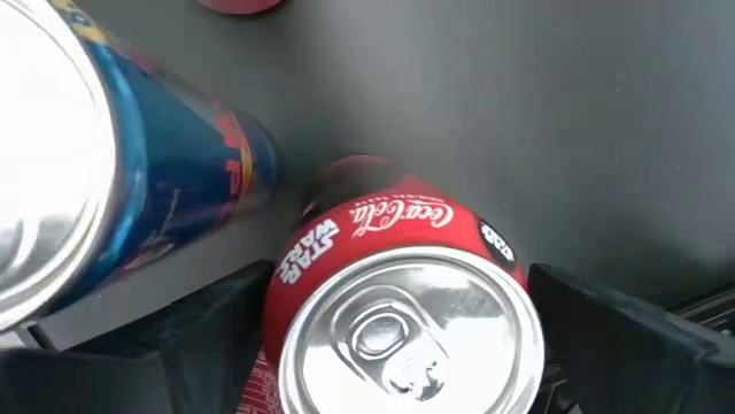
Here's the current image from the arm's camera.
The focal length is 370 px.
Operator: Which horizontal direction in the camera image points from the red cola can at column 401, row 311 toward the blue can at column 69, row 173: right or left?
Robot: left
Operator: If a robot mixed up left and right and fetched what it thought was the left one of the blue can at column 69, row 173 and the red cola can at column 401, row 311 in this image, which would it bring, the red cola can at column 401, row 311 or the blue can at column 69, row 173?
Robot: the red cola can
